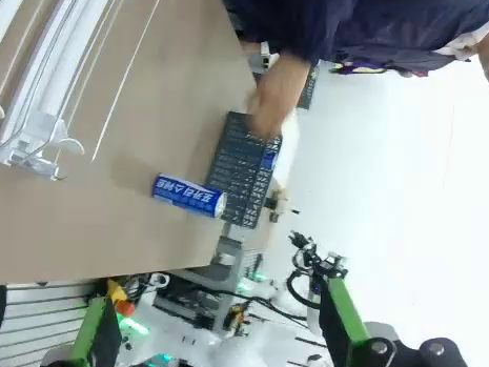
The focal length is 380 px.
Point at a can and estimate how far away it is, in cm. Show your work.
Pixel: (188, 196)
Endpoints: (153, 186), (224, 206)
Apparent size = sqrt((224 - 153)^2 + (206 - 186)^2) = 74 px
Actual size: about 13.8 cm
Distance from the camera = focal length * actual size / apparent size = 380 * 13.8 / 74 = 70.9 cm
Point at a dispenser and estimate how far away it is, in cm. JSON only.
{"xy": [53, 45], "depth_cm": 37.2}
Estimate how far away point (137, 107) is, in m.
0.580
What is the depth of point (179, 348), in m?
0.962
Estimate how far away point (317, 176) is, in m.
4.476
